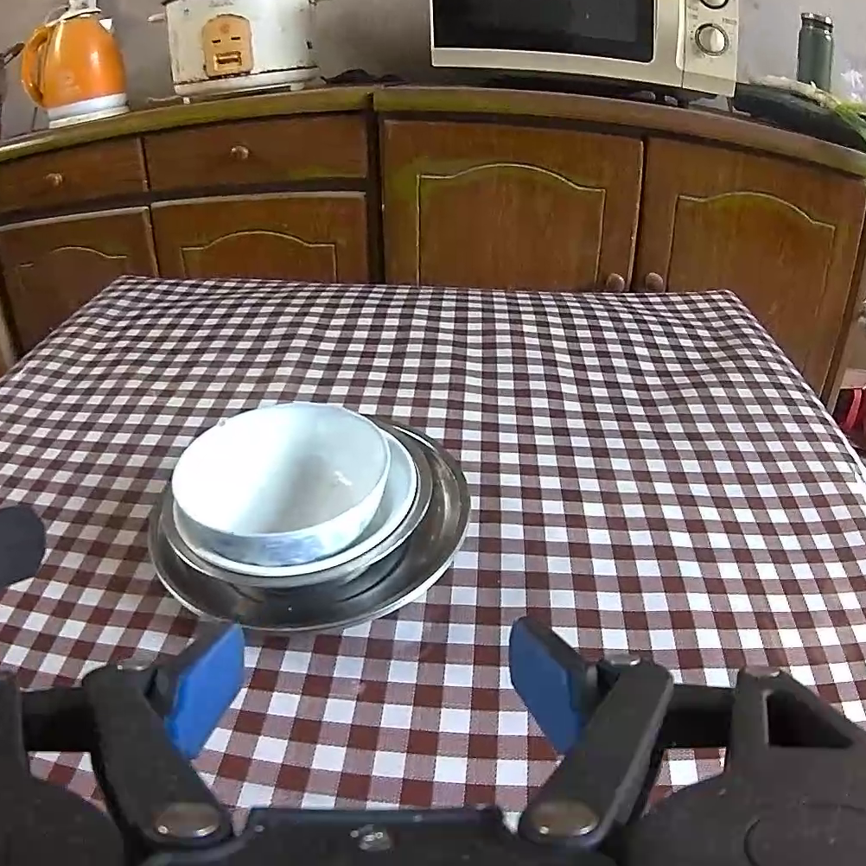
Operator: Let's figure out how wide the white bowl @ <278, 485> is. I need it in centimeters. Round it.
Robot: That'd be about 12 centimeters.
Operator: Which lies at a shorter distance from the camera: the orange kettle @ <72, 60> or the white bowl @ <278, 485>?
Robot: The white bowl is the nearer one.
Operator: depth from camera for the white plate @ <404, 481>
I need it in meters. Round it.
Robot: Somewhere near 0.39 meters.
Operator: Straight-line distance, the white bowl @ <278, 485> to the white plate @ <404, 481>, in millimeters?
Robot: Approximately 81 millimeters.
